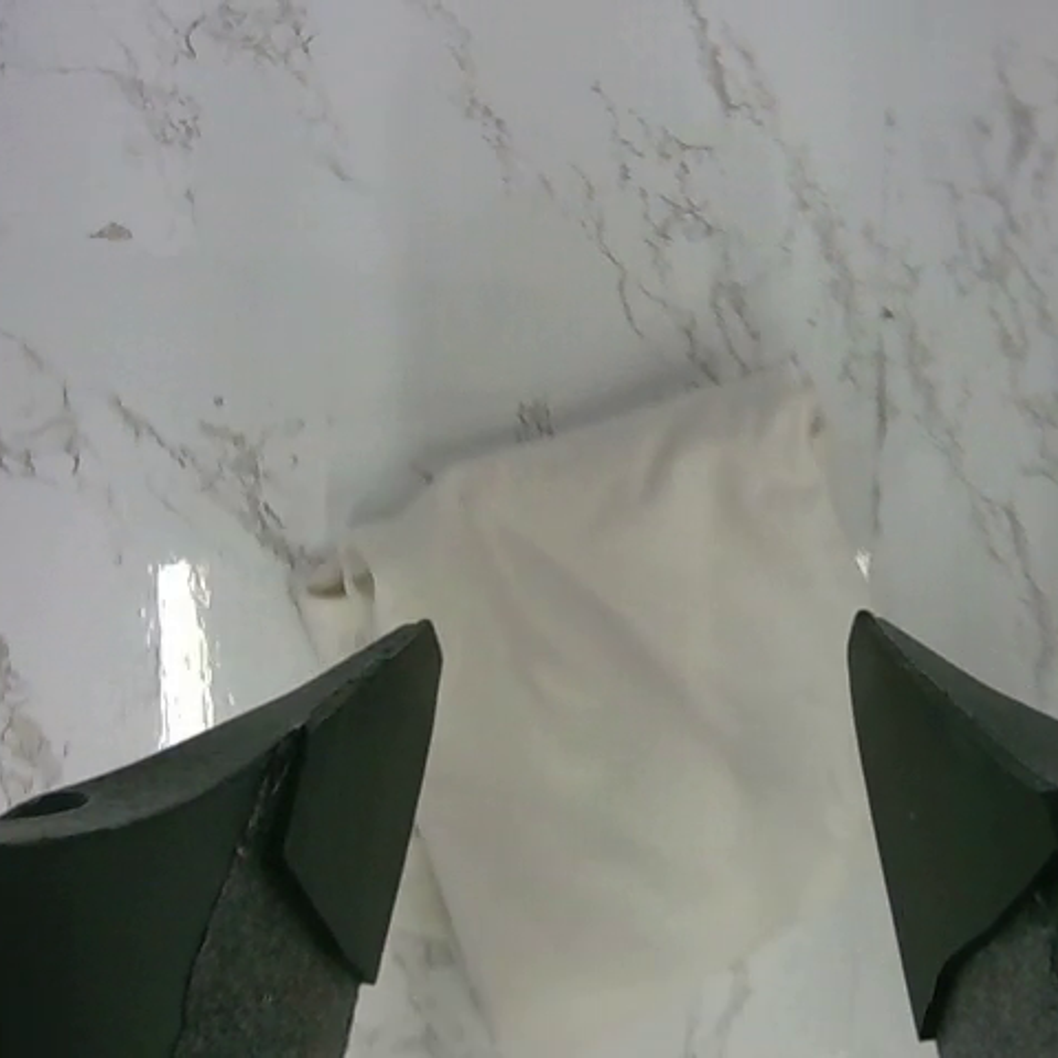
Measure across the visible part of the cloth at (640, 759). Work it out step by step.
True size ~ 21.1 cm
Endpoints: (539, 441), (708, 973)
Size in pixels = sqrt((708 - 539)**2 + (973 - 441)**2) = 558 px
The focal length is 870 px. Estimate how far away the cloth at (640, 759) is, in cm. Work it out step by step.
Depth = focal length * true size / size in pixels = 870 * 21.1 / 558 = 32.9 cm
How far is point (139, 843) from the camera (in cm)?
6.4
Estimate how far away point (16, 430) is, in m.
0.277
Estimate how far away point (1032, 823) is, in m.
0.077
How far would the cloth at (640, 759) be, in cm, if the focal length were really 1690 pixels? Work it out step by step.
Depth = focal length * true size / size in pixels = 1690 * 21.1 / 558 = 63.9 cm
